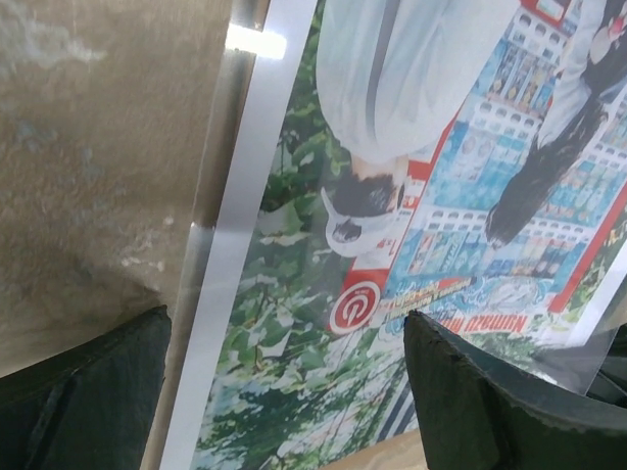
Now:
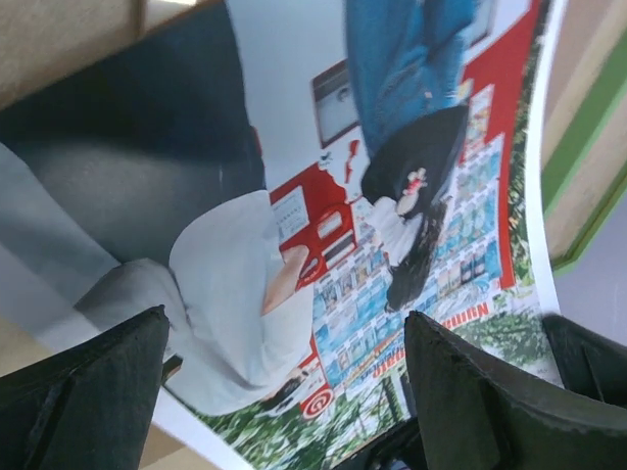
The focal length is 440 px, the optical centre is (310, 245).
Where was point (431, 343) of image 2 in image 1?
on the gripper
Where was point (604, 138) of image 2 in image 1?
out of view
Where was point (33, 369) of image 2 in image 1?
on the gripper
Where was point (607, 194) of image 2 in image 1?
out of view
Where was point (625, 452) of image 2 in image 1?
on the gripper
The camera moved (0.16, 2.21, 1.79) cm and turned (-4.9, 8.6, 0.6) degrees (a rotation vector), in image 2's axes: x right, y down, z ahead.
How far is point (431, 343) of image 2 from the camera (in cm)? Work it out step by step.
Same point in image 1: it moves with the camera, so can't triangulate
Depth by eye ≈ 11.5 cm
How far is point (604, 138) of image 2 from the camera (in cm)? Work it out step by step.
Same point in image 1: out of view, so can't triangulate
Depth by eye ≈ 45.7 cm
